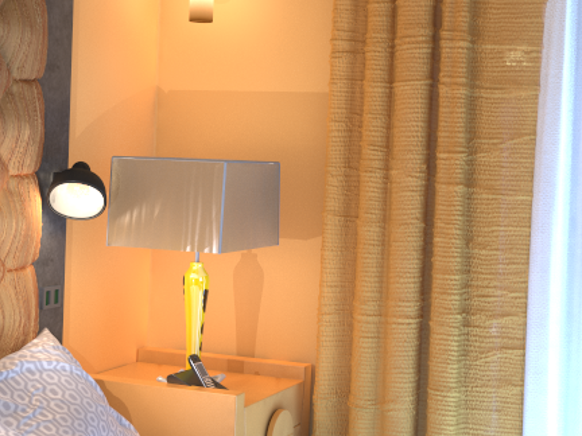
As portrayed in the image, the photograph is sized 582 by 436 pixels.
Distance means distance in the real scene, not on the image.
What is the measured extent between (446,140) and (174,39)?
122 centimetres

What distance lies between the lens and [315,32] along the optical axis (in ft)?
14.4

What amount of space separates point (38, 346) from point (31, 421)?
1.12ft

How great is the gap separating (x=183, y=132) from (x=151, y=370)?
36.2 inches

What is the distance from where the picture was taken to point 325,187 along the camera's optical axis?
13.7 ft

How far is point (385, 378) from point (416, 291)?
0.32 meters

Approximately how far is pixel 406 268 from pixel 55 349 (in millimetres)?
1203

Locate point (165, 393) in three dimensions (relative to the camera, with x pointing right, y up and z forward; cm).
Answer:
(-41, -57, 388)

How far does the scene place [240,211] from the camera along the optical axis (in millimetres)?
3916

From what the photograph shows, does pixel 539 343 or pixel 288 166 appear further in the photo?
pixel 288 166

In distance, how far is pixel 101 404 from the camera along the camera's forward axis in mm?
3575

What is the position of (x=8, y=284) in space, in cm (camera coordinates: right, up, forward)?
(-87, -20, 367)

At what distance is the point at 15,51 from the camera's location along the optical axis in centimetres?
361

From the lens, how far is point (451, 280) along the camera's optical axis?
13.2ft

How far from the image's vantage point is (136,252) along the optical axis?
4.57 meters

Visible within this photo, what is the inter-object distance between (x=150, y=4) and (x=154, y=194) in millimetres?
1009

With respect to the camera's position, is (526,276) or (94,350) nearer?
(526,276)

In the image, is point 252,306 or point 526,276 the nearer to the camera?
point 526,276

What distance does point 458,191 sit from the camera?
400 cm

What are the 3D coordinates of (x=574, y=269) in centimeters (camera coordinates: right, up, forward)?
(95, -17, 399)

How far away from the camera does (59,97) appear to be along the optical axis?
12.8 ft
